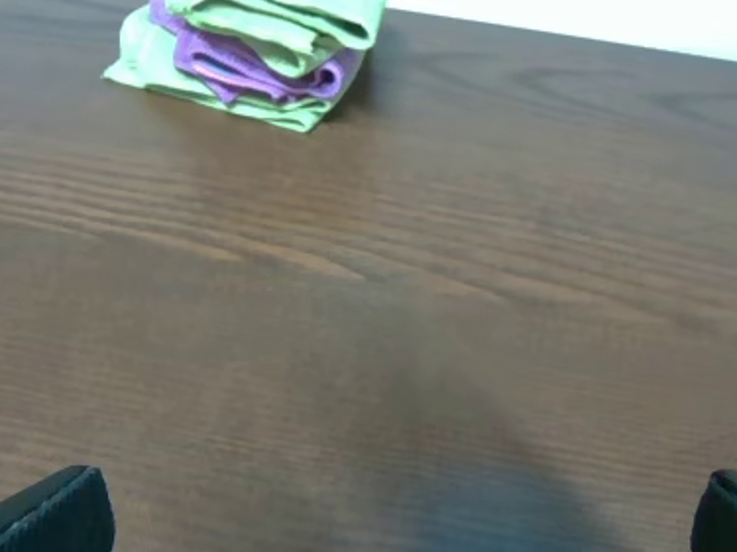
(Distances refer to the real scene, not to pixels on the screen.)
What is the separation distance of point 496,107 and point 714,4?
266mm

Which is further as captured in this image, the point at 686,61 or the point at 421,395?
the point at 686,61

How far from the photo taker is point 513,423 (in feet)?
0.884

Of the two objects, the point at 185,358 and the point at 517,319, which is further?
the point at 517,319

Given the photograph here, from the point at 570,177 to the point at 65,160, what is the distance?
1.009ft

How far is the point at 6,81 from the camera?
0.435 metres

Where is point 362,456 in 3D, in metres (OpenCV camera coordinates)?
(-0.002, 0.072, 0.253)

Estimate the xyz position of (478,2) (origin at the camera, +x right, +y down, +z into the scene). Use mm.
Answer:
(103, -254, 587)

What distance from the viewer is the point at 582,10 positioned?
1.899 ft

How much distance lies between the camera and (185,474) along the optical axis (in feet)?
0.798

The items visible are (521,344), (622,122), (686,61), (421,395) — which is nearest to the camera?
(421,395)

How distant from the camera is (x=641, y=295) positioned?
0.331 metres

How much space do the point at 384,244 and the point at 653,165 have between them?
0.209 metres

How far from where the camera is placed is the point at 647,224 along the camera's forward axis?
376 mm

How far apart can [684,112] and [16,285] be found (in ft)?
1.521

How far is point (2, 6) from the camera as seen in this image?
0.515 metres

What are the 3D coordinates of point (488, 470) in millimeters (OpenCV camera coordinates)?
(48, 78, 252)

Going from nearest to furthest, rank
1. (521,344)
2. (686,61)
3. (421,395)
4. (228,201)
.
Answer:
1. (421,395)
2. (521,344)
3. (228,201)
4. (686,61)

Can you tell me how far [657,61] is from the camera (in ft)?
1.785

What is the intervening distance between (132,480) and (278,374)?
7.0 cm

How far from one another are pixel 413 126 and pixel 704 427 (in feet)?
0.854

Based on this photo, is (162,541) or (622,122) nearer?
(162,541)

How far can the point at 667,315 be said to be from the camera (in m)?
0.322
